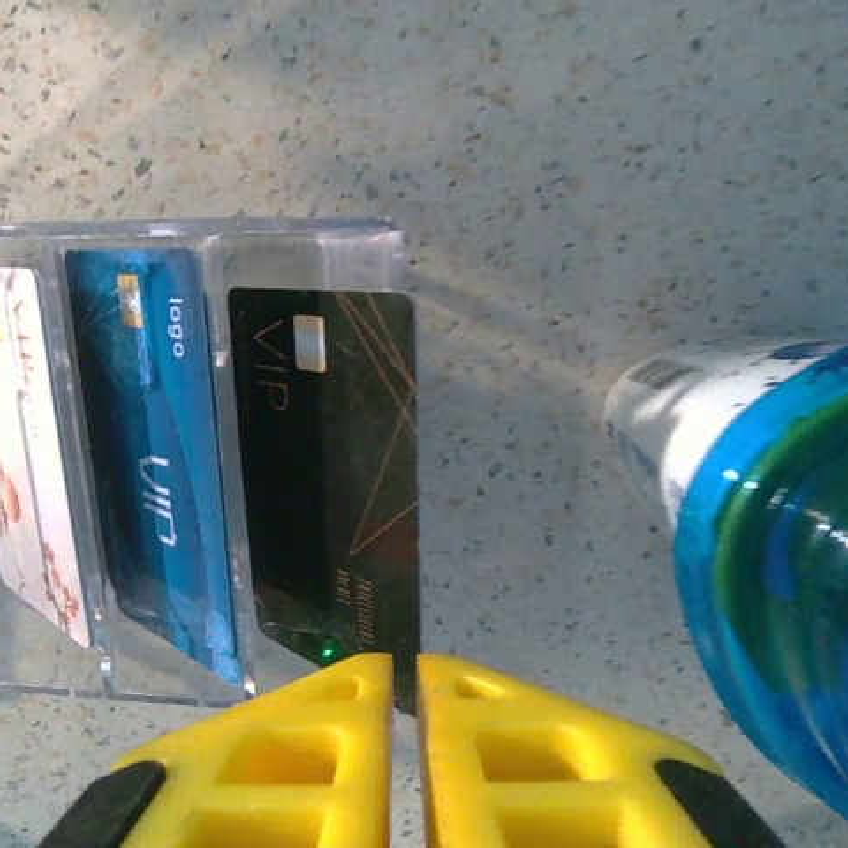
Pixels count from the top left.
Query: Which thirds line would the credit cards seen at x=154, y=479 have to cross the centre of the frame to reach: right or left?
Result: right
Query: Is a left pan the correct fix for the credit cards seen at x=154, y=479 being off-centre?
Result: yes
